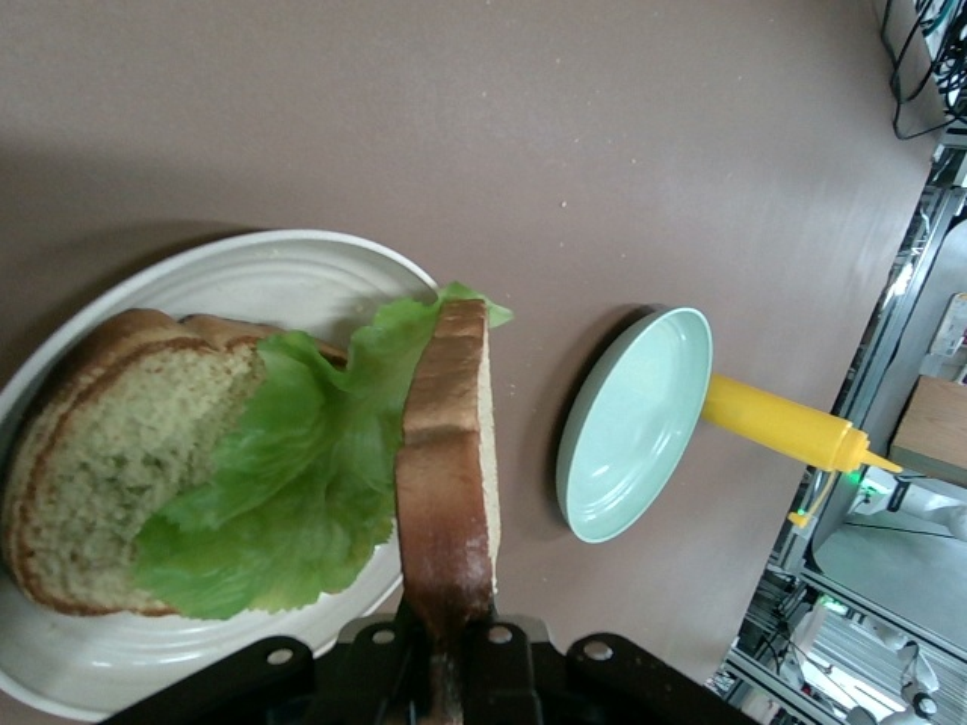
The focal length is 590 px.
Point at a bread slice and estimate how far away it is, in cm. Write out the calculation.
Location: (115, 453)
Edge pixels: (63, 612), (172, 318)
Size in pixels = √((172 - 63)² + (612 - 318)²) = 314 px
True size ≈ 10.5 cm
Depth = focal length · true size / size in pixels = 590 · 10.5 / 314 = 19.7 cm
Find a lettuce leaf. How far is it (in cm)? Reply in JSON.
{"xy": [286, 484], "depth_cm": 20.3}
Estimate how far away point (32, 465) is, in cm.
17.2
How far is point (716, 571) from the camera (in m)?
0.988
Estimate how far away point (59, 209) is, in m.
0.168
